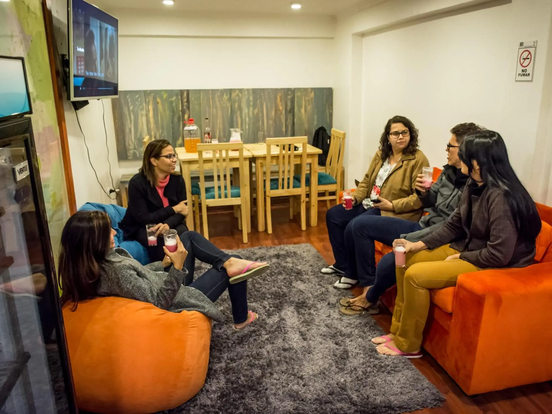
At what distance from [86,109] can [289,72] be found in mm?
2638

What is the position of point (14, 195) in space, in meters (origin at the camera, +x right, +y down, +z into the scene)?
(-0.62, -0.03, 1.08)

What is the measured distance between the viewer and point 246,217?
168 inches

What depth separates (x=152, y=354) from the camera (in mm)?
1861

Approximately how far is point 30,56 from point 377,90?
3442mm

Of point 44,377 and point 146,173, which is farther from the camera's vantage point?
point 146,173

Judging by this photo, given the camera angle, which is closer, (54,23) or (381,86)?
(54,23)

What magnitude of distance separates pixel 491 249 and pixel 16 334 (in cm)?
191

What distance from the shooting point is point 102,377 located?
180 cm

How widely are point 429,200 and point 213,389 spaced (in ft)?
5.53

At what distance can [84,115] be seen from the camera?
3672mm

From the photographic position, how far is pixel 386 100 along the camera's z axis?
468cm

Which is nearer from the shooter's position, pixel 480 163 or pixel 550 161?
pixel 480 163

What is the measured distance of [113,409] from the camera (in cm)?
188

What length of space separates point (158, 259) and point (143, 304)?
1051 millimetres

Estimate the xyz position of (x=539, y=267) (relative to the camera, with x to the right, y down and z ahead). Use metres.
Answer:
(1.25, 0.28, 2.09)

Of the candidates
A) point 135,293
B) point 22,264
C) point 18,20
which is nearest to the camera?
point 22,264

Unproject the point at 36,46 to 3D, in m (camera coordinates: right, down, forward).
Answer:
(-1.34, -0.90, 2.55)

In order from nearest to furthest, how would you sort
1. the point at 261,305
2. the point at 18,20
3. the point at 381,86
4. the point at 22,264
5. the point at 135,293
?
the point at 22,264 → the point at 135,293 → the point at 18,20 → the point at 261,305 → the point at 381,86

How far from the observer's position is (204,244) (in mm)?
2627

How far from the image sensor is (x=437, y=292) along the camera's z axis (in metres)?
2.17

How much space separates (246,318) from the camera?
2.65 metres

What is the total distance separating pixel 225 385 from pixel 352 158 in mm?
3771
